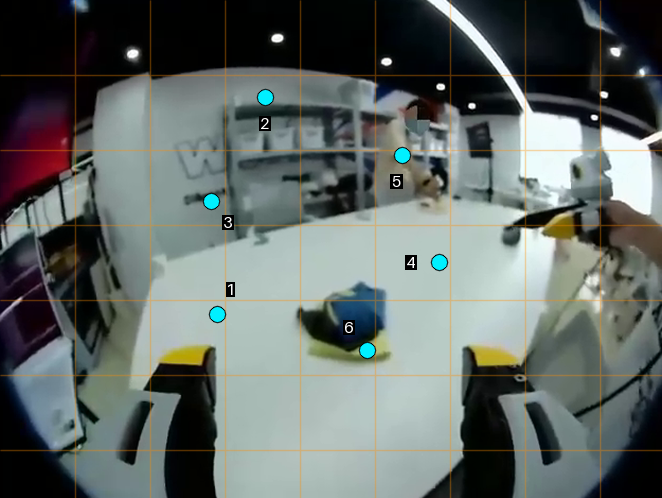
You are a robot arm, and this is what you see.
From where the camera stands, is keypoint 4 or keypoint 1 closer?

Keypoint 1.

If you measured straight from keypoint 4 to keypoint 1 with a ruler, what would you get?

71.4 cm.

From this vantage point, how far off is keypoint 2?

238.7 cm.

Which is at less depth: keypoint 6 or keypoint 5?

Keypoint 6.

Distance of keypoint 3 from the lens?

241.3 cm.

